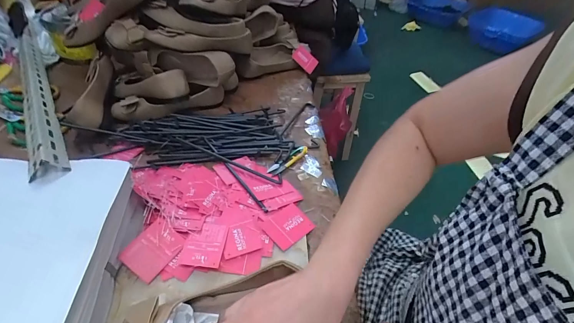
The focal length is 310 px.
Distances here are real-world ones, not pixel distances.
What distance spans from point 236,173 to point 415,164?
31.3 cm

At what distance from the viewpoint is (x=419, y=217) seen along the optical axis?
533mm

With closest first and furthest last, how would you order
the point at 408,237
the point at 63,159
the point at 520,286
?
the point at 520,286 < the point at 63,159 < the point at 408,237

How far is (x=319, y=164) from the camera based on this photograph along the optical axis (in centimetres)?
60.5

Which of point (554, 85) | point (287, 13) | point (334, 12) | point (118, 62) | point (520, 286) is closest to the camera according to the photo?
point (520, 286)

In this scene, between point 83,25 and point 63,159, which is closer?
point 63,159

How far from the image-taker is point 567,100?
0.195 m

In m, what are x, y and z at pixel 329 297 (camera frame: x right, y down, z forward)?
(0.038, 0.123, 0.279)

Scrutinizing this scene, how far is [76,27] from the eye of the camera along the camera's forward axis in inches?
25.00

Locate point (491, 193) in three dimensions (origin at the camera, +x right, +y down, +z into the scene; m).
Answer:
(0.155, 0.025, 0.234)

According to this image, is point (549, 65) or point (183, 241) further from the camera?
point (183, 241)

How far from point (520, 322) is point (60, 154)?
0.516 metres

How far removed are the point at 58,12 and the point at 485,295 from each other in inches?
38.62

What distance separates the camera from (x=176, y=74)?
0.617 metres

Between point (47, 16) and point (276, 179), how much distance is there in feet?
2.256

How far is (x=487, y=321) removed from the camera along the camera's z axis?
20.8 centimetres

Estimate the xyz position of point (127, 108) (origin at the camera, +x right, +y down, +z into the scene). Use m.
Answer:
(-0.327, -0.108, 0.633)

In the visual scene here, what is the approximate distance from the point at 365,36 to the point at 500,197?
275.7cm

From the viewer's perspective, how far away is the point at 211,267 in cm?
41.3

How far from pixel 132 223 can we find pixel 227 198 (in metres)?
0.143

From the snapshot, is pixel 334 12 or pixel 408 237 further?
pixel 334 12

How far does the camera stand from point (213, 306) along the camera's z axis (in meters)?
0.383

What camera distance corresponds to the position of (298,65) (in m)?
0.868
